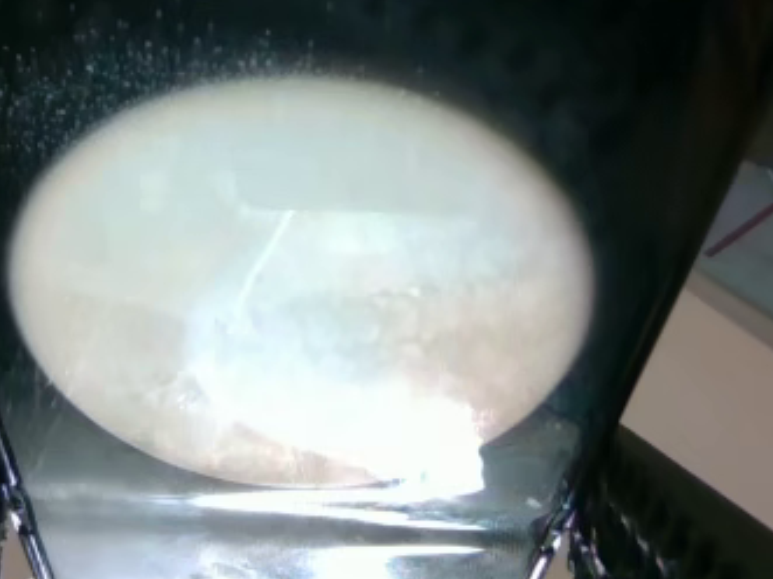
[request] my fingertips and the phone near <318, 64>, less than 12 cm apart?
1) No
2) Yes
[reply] 2
